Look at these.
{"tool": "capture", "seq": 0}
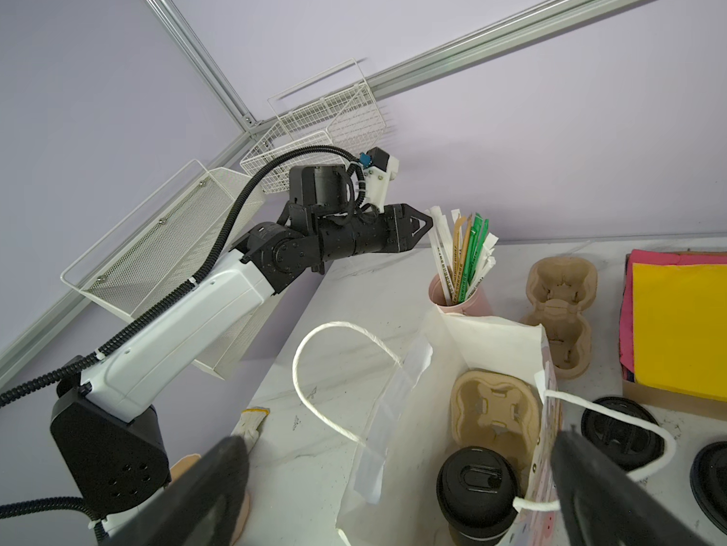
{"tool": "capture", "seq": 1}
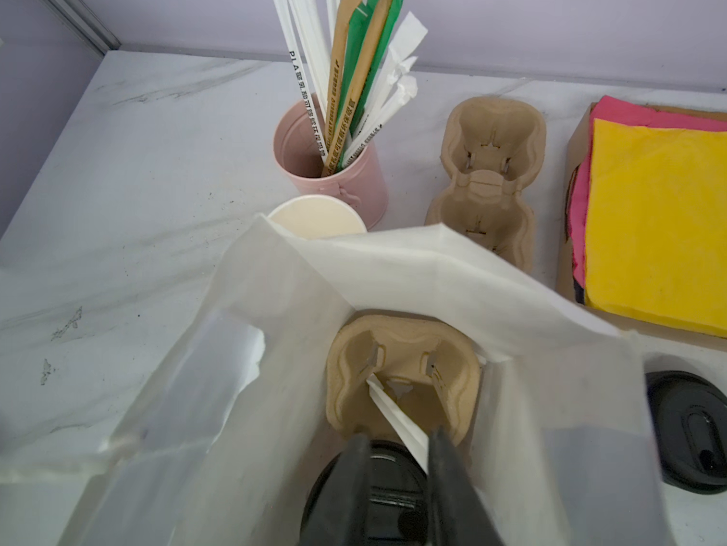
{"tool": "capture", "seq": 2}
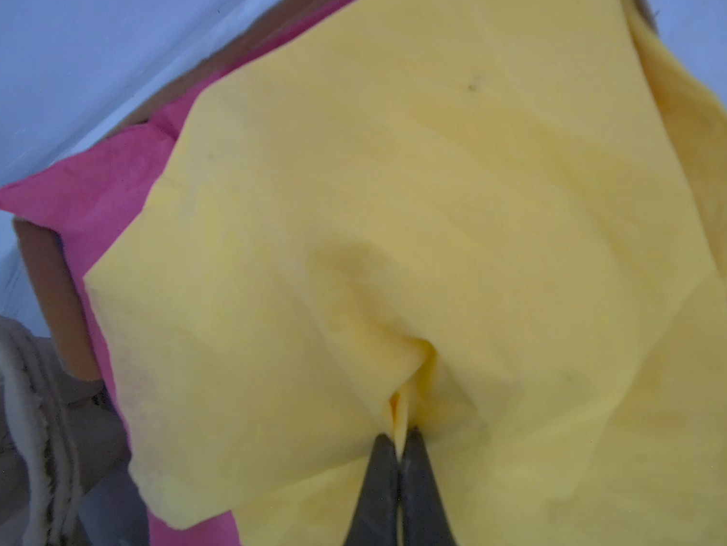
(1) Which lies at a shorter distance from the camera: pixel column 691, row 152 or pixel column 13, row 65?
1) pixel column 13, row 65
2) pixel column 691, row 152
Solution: 2
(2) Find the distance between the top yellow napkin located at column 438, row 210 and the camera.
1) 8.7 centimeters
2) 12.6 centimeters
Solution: 1
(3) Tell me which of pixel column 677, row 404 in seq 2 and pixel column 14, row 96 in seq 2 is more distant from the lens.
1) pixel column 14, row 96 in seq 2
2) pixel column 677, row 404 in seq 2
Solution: 1
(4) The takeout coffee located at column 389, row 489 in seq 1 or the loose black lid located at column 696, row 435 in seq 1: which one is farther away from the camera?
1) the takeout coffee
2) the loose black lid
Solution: 2
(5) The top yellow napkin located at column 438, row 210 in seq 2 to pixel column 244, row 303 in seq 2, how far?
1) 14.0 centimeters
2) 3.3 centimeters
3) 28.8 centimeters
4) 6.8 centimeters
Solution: 4
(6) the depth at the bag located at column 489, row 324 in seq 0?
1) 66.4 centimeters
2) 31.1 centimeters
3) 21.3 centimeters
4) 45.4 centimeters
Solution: 2
